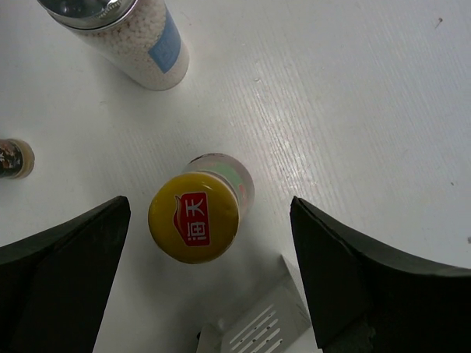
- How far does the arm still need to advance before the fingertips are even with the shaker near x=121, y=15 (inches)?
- 3.1 in
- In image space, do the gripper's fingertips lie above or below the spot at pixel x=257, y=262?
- above
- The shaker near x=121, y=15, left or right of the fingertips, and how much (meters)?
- 0.047 m left
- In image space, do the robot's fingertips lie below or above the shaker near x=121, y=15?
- below
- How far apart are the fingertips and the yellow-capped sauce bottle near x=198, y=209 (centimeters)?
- 4.3 cm
